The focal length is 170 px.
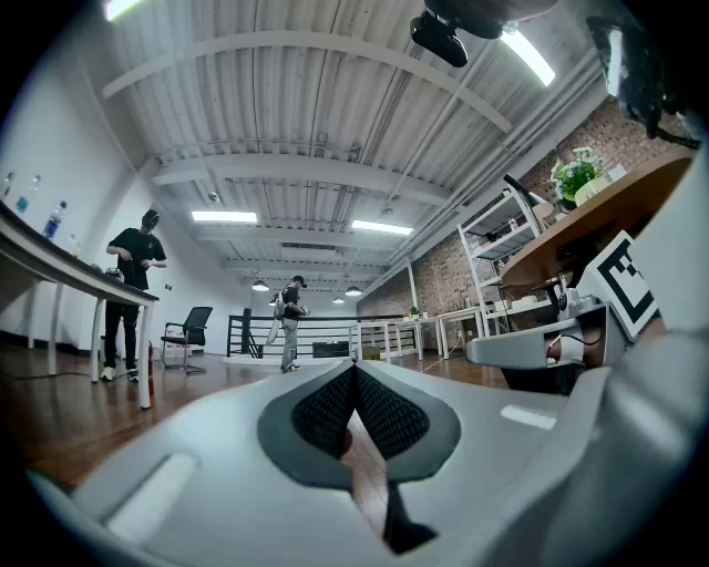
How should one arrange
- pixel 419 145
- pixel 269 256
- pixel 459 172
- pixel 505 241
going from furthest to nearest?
1. pixel 269 256
2. pixel 459 172
3. pixel 419 145
4. pixel 505 241

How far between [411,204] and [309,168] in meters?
2.085

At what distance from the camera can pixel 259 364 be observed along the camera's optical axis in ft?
9.123

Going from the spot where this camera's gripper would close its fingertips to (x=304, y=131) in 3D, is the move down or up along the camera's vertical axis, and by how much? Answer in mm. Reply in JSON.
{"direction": "up", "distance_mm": 1988}

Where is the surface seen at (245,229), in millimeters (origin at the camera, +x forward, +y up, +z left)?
(3360, 1126, 2464)

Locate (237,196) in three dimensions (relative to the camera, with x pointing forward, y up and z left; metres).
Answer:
(2.538, 1.523, 2.129)

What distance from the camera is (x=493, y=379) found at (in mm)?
1077

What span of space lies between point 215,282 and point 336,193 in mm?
4253

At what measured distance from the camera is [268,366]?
2.726 metres

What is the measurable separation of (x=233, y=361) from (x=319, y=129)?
4175 millimetres

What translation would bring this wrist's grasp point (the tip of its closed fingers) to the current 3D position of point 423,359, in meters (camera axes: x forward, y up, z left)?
(2.572, -1.395, -1.260)

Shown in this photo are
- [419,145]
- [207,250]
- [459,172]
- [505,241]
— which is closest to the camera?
[505,241]

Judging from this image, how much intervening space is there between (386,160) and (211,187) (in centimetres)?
301.3

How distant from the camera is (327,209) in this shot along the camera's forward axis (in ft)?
10.655

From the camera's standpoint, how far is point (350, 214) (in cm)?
343.4

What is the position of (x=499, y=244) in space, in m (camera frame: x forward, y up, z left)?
(1.663, 0.431, -1.820)

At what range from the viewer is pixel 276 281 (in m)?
6.276

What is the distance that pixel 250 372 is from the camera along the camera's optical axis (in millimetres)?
2079

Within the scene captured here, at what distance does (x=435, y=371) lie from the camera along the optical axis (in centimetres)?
177.3

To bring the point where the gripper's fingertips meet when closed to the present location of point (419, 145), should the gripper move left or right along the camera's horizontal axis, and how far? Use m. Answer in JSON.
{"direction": "right", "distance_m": 0.959}

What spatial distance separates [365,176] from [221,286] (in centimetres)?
504.2

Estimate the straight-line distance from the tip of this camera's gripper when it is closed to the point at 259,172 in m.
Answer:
2.668

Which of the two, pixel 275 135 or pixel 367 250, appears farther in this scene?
pixel 367 250

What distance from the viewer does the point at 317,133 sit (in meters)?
1.757

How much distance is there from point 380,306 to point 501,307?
4.639 meters

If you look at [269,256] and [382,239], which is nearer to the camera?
[382,239]

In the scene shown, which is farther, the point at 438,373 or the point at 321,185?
the point at 321,185
